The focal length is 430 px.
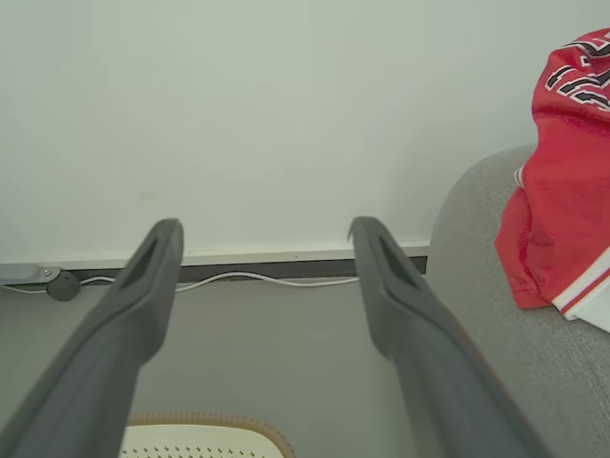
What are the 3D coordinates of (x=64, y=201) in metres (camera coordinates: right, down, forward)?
(-0.402, -0.044, 0.681)

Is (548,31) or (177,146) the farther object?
(177,146)

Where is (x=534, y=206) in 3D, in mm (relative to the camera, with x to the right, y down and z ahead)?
(152, -16, 308)

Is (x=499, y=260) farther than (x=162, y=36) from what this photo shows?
No

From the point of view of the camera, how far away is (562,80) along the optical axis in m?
0.306

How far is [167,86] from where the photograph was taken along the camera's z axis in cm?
56.5

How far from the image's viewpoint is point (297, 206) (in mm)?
678

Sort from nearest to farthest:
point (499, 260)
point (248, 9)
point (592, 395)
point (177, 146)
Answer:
point (592, 395)
point (499, 260)
point (248, 9)
point (177, 146)

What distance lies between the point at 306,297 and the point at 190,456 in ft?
1.024

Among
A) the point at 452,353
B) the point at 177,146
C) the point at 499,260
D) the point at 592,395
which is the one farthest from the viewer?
the point at 177,146

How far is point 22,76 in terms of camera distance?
0.555 m

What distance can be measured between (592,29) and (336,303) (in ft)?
1.586

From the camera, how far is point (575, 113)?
30.1 centimetres

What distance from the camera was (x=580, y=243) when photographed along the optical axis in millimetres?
288

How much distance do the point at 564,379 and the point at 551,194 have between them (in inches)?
4.47

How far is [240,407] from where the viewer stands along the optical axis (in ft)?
1.887

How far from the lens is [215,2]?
1.645 ft

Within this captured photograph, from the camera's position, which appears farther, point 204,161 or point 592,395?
point 204,161

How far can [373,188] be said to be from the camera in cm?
65.6

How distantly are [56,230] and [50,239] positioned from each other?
0.027 meters

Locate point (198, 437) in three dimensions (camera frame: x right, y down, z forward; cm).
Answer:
(-10.8, 20.9, 44.0)

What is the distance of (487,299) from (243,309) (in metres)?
0.426

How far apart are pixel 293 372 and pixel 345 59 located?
422mm
